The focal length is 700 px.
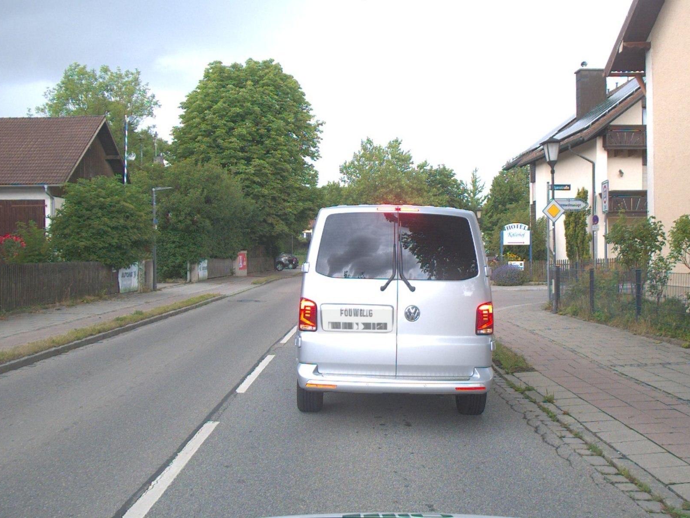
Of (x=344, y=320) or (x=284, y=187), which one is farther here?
(x=284, y=187)

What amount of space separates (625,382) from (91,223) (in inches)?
684

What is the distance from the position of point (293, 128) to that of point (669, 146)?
34.9 metres

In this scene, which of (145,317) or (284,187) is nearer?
(145,317)

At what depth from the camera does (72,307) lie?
18316mm

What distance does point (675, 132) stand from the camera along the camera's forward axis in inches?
663

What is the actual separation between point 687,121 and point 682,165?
999mm

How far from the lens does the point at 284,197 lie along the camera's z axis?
4700cm

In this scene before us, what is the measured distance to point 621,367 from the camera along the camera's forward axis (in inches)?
361

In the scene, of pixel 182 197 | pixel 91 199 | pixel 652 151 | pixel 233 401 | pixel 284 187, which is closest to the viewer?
pixel 233 401

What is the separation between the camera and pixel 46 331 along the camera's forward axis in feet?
43.3

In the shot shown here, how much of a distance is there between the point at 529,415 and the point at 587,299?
10280 millimetres

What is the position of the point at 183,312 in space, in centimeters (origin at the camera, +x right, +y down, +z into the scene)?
(-423, 134, 1835)

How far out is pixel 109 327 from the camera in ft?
43.9

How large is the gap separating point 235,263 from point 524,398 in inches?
1484

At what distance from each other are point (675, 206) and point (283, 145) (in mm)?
33224

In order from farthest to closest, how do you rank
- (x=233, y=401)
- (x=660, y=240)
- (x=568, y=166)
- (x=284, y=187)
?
(x=284, y=187)
(x=568, y=166)
(x=660, y=240)
(x=233, y=401)

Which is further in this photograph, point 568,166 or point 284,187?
point 284,187

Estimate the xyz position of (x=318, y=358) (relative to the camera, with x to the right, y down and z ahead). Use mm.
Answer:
(-228, 826, 6087)

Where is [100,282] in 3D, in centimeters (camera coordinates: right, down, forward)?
(-740, 69, 2129)

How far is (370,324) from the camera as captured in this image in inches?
240

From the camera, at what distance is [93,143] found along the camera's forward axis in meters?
41.6

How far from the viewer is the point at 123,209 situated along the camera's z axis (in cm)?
2196
